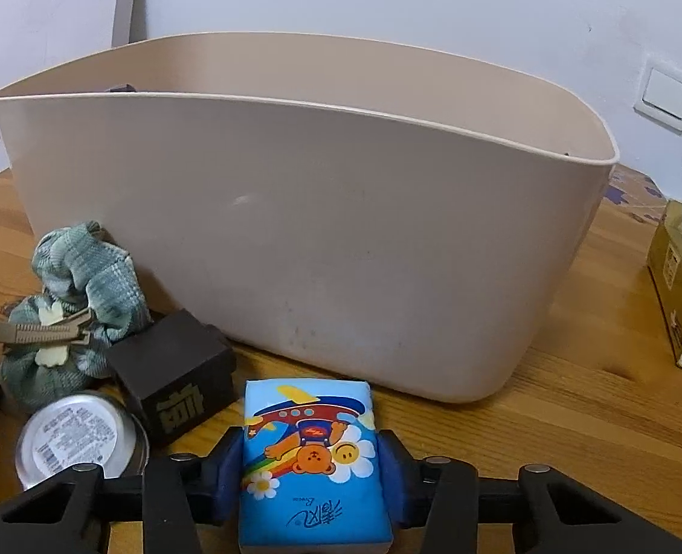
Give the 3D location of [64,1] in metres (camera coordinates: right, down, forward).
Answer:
(-0.483, -0.526, 0.595)

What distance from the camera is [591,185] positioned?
113 millimetres

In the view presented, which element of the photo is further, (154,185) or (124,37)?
(124,37)

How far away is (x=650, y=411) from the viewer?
0.627ft

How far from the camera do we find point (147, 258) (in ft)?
0.578

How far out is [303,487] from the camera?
0.363ft

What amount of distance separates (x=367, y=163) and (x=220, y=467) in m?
0.087

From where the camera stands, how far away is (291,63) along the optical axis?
0.310 metres

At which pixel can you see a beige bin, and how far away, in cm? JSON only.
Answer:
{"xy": [305, 249], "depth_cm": 14.7}

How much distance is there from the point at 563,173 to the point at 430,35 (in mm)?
557

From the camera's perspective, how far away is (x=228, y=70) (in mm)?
324

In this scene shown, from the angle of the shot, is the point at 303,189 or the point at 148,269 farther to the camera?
the point at 148,269

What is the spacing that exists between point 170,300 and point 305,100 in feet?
0.656

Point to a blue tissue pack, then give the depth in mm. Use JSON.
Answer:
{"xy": [314, 470], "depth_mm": 115}

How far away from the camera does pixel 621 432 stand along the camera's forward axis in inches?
7.06

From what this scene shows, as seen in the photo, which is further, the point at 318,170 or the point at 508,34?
the point at 508,34

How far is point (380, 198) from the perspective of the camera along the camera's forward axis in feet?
0.415

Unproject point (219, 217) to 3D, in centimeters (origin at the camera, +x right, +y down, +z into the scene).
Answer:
(-4.1, -2.1, 15.0)
